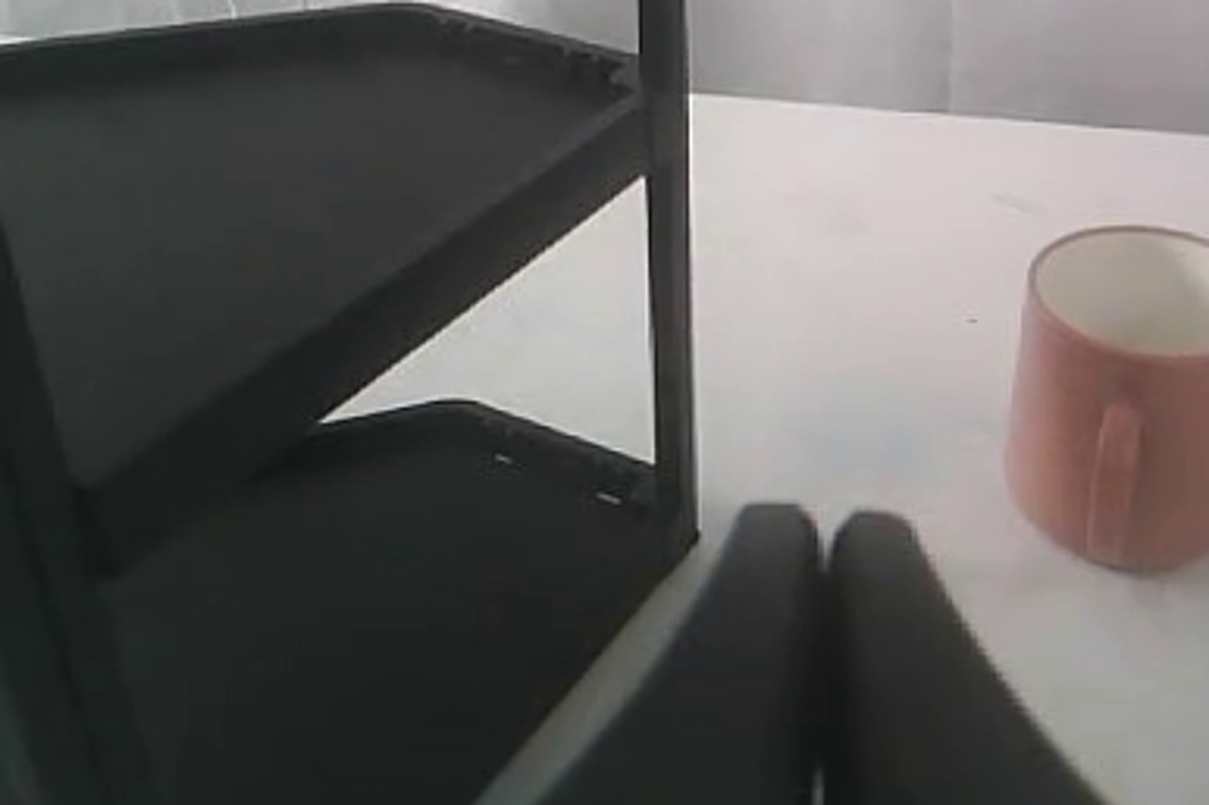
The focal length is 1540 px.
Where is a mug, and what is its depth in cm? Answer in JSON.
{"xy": [1144, 358], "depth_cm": 47.6}
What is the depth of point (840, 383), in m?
0.615
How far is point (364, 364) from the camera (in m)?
0.342
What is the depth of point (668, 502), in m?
0.516
